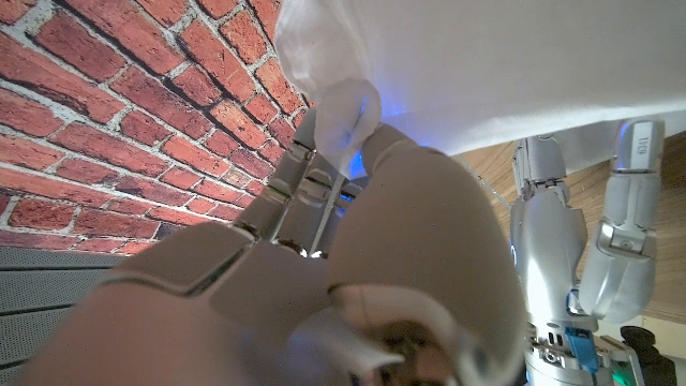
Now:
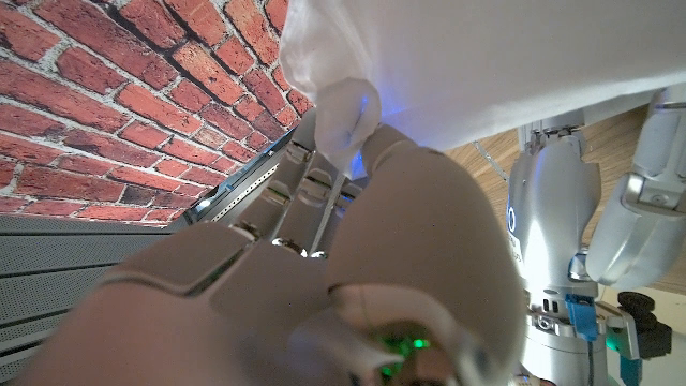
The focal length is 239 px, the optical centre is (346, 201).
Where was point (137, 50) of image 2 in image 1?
[182, 109]
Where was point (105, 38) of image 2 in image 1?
[159, 101]
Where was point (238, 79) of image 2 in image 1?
[263, 128]
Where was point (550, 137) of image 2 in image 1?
[538, 187]
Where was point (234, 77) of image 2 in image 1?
[259, 126]
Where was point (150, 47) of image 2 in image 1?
[193, 106]
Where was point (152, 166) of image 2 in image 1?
[184, 205]
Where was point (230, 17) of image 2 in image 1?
[260, 79]
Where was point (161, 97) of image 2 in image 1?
[197, 145]
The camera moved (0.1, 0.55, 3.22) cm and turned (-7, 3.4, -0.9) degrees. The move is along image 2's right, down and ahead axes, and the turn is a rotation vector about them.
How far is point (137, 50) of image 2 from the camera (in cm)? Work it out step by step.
Same point in image 1: (182, 109)
Lens distortion: small, but non-square pixels can throw off triangulation
Depth by eye ≈ 43.0 cm
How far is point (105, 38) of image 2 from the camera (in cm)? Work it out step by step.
Same point in image 1: (159, 101)
Lens distortion: small, but non-square pixels can throw off triangulation
Depth by eye ≈ 38.9 cm
